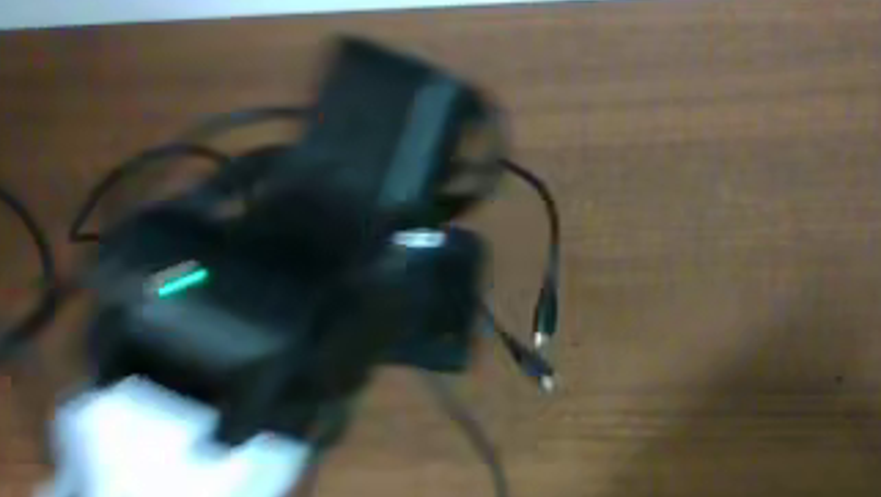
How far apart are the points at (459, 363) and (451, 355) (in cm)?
0.5
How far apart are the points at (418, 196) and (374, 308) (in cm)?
6.3
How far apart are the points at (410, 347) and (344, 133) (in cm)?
15.2
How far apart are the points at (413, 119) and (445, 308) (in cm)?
13.1
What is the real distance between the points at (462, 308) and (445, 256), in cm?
2.5
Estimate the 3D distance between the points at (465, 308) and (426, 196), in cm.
10.6
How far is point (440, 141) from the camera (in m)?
0.47
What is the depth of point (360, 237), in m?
0.44
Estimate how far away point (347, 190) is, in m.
0.44
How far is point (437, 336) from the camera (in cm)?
57.7
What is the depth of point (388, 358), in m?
0.58
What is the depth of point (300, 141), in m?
0.44
